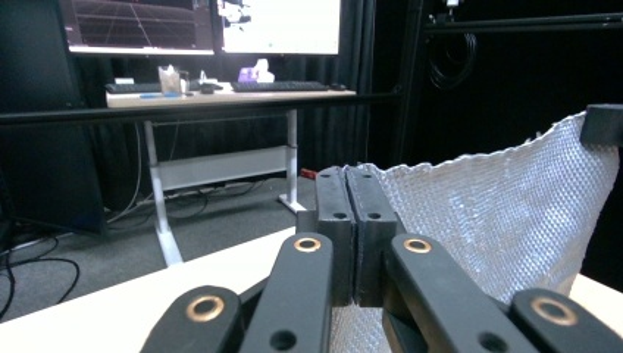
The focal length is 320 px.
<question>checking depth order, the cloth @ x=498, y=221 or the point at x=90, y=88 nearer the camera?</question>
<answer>The cloth @ x=498, y=221.</answer>
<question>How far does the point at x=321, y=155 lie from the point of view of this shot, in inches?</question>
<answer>Around 98.7 in.</answer>
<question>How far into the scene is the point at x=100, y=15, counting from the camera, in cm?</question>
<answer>Around 121.1 cm.</answer>
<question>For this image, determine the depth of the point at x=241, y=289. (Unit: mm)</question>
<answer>Around 418 mm.</answer>
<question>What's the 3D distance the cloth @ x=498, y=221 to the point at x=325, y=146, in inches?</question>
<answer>Around 91.7 in.</answer>
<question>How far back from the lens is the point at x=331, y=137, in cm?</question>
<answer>Around 250.8 cm.</answer>
